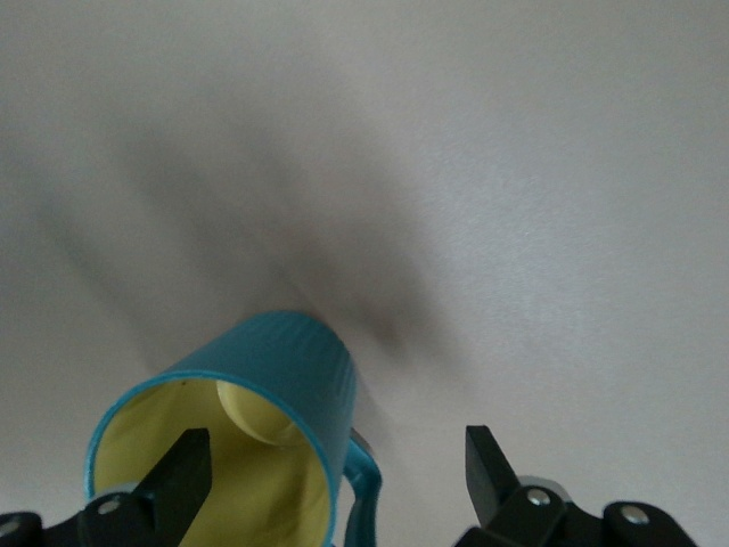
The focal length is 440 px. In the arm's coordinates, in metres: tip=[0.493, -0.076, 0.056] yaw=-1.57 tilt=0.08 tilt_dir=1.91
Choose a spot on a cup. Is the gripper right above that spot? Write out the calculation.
Cup: pixel (289, 362)
Going straight down, the gripper lands at: (338, 435)
Offset right in the image ≈ -0.018 m
Offset up in the image ≈ 0.027 m
Image right, in the arm's axes = (cos(yaw), sin(yaw)) = (cos(-1.57), sin(-1.57)) = (0.001, -1.000)
Image up, in the arm's axes = (-sin(yaw), cos(yaw)) = (1.000, 0.001)
Move = offset right × image right + offset up × image up = -0.018 × (0.001, -1.000) + 0.027 × (1.000, 0.001) = (0.027, 0.018) m
Target = tip + move = (0.493, -0.076) + (0.027, 0.018) = (0.520, -0.058) m
Distance to move = √(0.027² + 0.018²) = 0.032 m
Lined up (within 0.02 m)? 0.032 ≥ 0.02, so no
